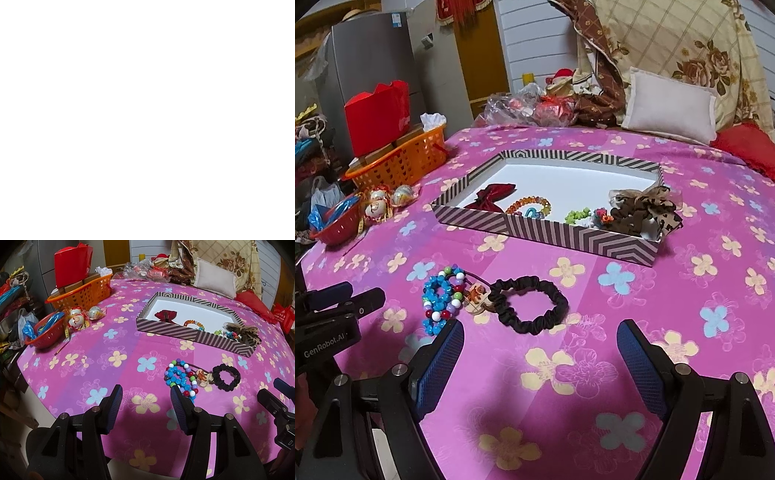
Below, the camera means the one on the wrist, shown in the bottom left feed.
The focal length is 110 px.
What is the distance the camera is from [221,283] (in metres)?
0.63

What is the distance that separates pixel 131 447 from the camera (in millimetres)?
126

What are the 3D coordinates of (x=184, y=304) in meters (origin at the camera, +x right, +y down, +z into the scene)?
(0.150, -0.215, 0.381)

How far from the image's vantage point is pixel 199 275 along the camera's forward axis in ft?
2.28

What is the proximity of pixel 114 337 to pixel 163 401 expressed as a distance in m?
0.19

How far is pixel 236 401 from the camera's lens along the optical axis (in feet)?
0.51

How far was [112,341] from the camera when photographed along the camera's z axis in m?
0.26

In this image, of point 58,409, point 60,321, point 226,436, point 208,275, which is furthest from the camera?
point 208,275

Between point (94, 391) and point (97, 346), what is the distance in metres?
0.12

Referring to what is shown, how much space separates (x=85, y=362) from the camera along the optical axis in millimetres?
224

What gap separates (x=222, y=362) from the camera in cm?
21.5

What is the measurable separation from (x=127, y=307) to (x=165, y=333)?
0.19 meters

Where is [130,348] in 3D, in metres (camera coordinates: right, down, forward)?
(-0.034, -0.026, 0.245)

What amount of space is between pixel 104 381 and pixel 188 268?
1.05 m

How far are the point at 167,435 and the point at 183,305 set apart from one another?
1.335ft

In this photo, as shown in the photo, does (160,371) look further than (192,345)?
No

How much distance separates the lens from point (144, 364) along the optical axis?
217 millimetres

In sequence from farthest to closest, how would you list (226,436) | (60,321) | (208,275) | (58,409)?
1. (208,275)
2. (60,321)
3. (58,409)
4. (226,436)

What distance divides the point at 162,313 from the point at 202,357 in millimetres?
171

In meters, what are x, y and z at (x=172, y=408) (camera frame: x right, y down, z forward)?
(0.041, 0.074, 0.162)

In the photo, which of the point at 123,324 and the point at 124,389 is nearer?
the point at 124,389

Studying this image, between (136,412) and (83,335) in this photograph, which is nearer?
(136,412)

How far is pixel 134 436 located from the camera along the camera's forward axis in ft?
0.45
